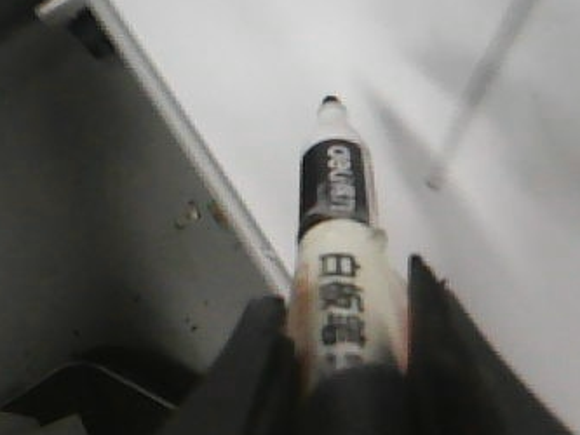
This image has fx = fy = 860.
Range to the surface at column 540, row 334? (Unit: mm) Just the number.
221
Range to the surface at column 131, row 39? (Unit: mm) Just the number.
377
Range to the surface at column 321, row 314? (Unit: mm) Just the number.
109
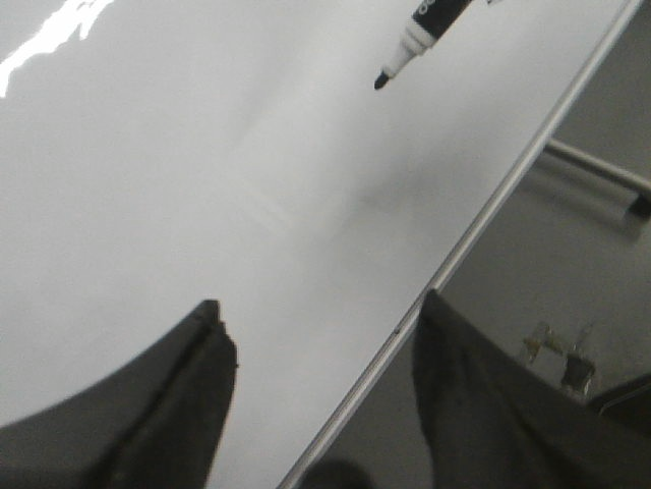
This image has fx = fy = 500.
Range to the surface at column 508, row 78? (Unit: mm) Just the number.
422
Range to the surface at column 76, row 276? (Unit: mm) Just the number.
281
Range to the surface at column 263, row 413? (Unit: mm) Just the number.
363
